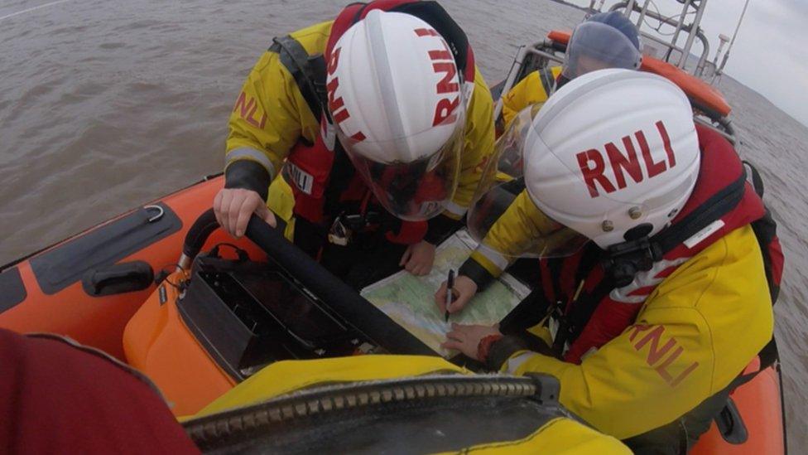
How much is the width of the black rubber handle near 334,291 in millimeters? Reply in plain English.
Answer: Looks like 42 mm.
Which has the larger depth value, the life jacket near 665,253 or the black pen? Reply in plain English.
Answer: Probably the black pen.
distance from camera to the white helmet near 399,111 in millimeters? Reply in plain English.
Answer: Looks like 995 mm.
Before I pick it up, is the white helmet near 399,111 wider than 600 mm?
Answer: No.
Grasp planning: width of the life jacket near 665,253 in millimeters? Reply in plain English.
Answer: I'd put it at 311 mm.
What's your best estimate of how long the white helmet near 399,111 is in millimeters? Reply in plain English.
Answer: Probably 375 mm.
